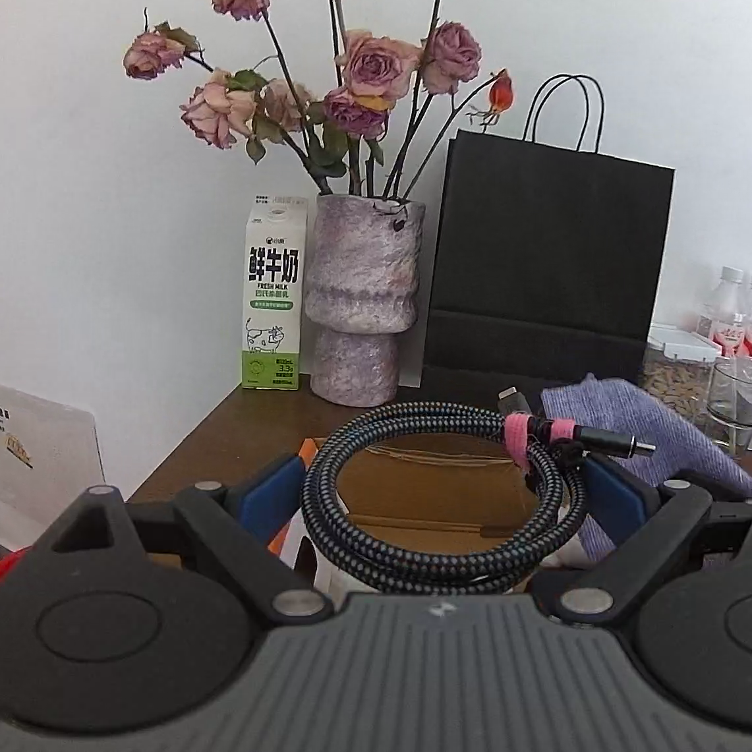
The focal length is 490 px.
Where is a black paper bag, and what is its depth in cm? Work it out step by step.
Position in the image: (547, 266)
Opposite edges: (434, 263), (656, 293)
Apparent size = √((656 - 434)² + (293 - 263)²) = 224 px
Actual size ≈ 25.2 cm
Distance from the camera = focal length · actual size / apparent size = 490 · 25.2 / 224 = 55.1 cm
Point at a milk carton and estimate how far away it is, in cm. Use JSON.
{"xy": [272, 291], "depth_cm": 55.1}
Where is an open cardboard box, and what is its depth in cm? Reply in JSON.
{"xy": [434, 489], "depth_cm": 35.7}
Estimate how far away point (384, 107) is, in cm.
40.4
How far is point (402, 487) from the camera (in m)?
0.355
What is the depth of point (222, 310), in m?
0.655
